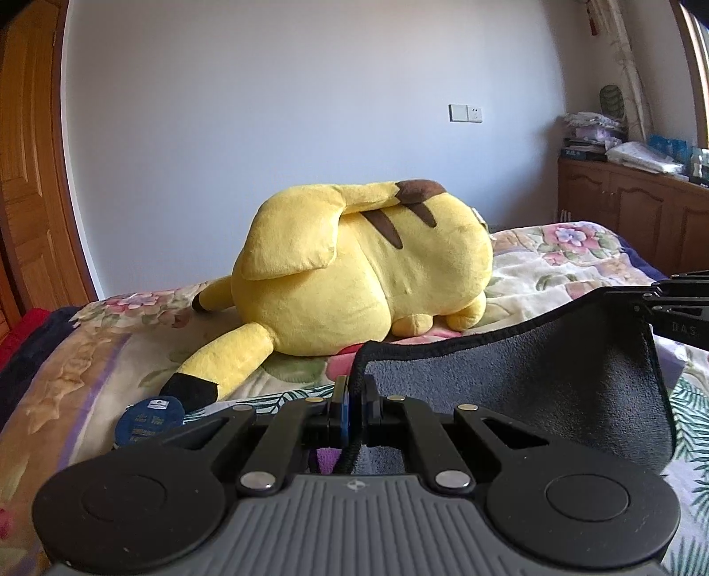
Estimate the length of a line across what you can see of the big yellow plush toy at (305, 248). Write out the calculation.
Actual size ≈ 21.9 cm
Endpoints: (288, 188), (335, 352)
Apparent size = √((335 - 288)² + (352 - 188)²) = 171 px
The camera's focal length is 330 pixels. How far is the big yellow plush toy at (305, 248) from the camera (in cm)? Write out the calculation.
Distance = focal length · actual size / apparent size = 330 · 21.9 / 171 = 42.3 cm
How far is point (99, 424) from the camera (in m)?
0.29
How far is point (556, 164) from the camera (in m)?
1.40
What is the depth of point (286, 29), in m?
0.99
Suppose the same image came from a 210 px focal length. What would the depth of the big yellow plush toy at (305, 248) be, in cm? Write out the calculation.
Distance = focal length · actual size / apparent size = 210 · 21.9 / 171 = 26.9 cm
